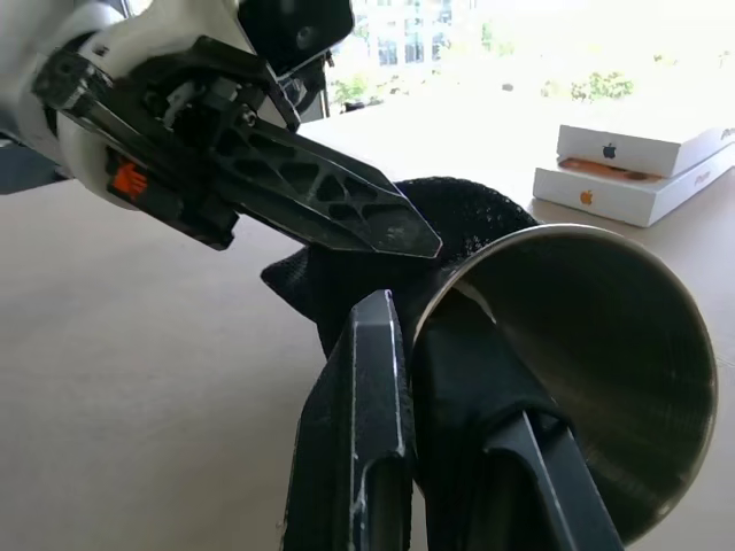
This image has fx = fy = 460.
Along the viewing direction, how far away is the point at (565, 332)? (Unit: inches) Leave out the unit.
4.6
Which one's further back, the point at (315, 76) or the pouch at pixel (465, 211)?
point at (315, 76)
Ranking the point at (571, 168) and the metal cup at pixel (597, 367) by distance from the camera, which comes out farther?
point at (571, 168)
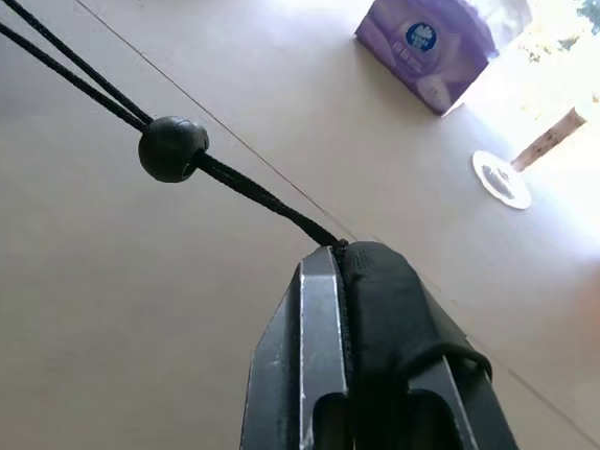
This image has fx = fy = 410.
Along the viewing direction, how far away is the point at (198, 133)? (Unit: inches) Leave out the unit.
4.3
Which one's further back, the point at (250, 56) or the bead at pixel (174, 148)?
point at (250, 56)
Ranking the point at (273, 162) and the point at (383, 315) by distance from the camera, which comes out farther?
point at (273, 162)
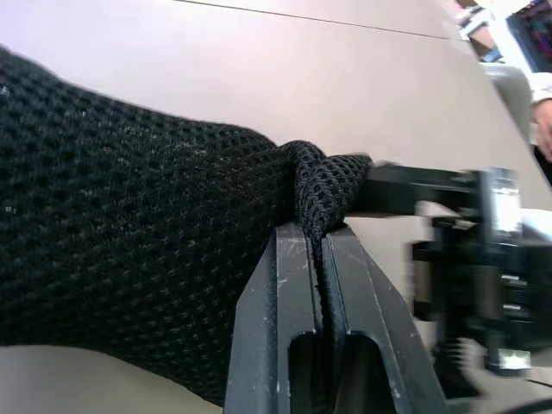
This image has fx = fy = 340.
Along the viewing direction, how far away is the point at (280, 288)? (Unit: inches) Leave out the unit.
2.4
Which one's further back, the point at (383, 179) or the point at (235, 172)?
point at (383, 179)
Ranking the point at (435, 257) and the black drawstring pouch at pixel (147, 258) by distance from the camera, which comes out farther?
point at (435, 257)
